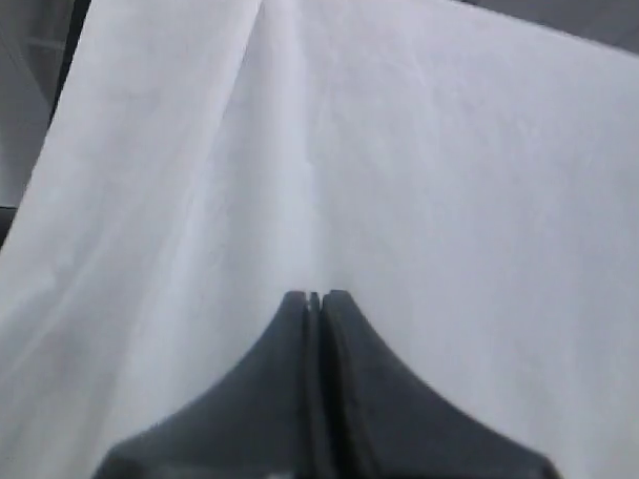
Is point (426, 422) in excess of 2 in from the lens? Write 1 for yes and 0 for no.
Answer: 1
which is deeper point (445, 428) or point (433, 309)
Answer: point (433, 309)
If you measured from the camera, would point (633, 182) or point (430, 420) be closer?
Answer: point (430, 420)
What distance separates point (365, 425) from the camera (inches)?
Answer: about 3 in
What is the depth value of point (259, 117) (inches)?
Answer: about 26 in
